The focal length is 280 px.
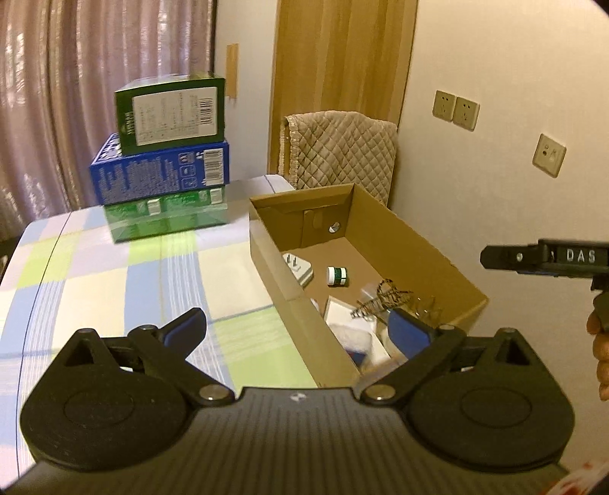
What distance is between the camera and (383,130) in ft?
2.795

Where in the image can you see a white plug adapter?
(299,267)

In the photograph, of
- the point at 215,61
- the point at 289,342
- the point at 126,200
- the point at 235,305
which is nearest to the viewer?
the point at 289,342

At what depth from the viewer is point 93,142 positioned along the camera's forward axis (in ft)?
3.680

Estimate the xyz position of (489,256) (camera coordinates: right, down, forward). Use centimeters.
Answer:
(15.3, 1.2, 18.9)

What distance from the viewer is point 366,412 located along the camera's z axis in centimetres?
5.3

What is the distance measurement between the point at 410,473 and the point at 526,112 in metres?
0.847

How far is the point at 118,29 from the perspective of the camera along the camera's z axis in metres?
0.865

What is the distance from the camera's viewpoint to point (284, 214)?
1.650 ft

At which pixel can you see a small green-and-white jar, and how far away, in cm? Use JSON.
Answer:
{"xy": [337, 275], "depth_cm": 48.9}

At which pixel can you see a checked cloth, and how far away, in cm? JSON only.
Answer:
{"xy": [114, 274], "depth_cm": 45.8}

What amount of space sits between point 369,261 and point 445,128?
0.571 metres

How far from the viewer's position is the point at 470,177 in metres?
0.743

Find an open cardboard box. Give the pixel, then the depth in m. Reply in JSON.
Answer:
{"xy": [423, 244], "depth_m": 0.401}

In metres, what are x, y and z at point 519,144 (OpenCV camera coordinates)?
(0.600, -0.265, 0.561)

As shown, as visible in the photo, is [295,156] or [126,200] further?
[295,156]

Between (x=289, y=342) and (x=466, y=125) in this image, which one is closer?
(x=289, y=342)

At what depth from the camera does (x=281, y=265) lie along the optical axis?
0.353m

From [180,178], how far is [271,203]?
0.193m

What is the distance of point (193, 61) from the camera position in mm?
1192

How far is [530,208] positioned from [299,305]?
700 mm
